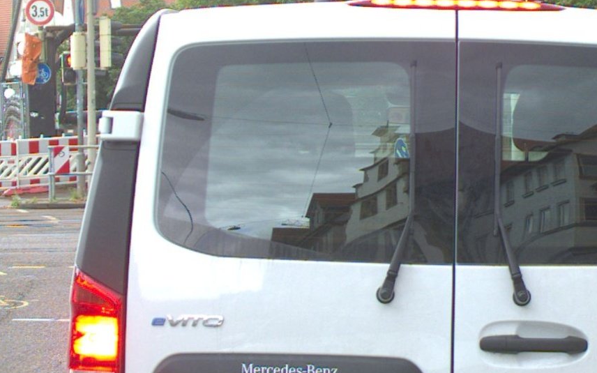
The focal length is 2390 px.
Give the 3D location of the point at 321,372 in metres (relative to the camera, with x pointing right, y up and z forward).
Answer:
(0.05, -0.42, 5.45)

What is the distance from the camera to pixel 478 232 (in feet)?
17.8

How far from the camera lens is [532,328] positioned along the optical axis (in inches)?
214

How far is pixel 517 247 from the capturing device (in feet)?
17.7

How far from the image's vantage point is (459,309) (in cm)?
543

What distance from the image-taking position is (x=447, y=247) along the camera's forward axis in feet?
17.8

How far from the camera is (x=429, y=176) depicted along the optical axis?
5403mm

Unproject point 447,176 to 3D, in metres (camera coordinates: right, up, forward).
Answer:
(0.34, 0.02, 5.40)

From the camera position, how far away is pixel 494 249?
5471 mm

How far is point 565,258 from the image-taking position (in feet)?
17.9

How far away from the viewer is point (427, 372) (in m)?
5.43

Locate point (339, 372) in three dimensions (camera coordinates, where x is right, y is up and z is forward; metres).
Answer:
(0.09, -0.42, 5.44)
